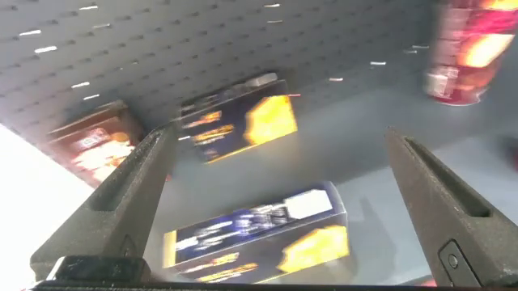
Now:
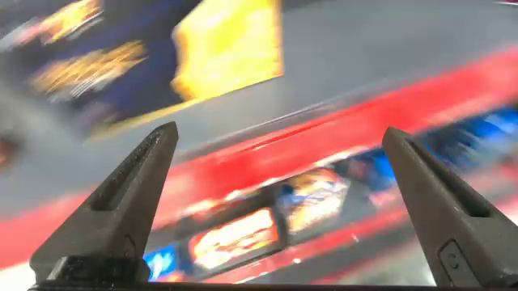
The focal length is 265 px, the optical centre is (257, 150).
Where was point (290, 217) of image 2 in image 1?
out of view
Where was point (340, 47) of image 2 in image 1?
[393, 229]
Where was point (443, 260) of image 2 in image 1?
on the gripper
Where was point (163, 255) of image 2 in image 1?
out of view
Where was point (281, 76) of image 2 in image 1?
[346, 255]
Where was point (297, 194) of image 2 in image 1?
out of view
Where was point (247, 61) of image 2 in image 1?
[321, 254]
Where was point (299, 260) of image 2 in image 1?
out of view
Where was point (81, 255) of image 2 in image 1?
on the gripper
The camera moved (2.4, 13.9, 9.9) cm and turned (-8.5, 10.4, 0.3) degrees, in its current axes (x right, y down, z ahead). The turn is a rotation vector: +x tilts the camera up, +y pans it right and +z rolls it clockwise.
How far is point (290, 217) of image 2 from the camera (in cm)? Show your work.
Match in image 1: out of view, so can't triangulate
Estimated depth ≈ 45.3 cm
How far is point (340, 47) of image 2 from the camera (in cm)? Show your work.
Match in image 1: (393, 229)
Lens distortion: small
Without the rotation = (393, 229) rotated by (8.5, -10.4, -0.3) degrees = (334, 183)
Disparity in y = 183 - 47 = 136 px
Pixels from centre = 183 - 150 = 33 px
Depth = (focal length · move down - pixels from centre · move ahead) / disparity = (265 · 13.9 - 33 · 9.9) / 136 = (3683.5 - 326.7) / 136 = 3356.8 / 136 = 24.7 cm
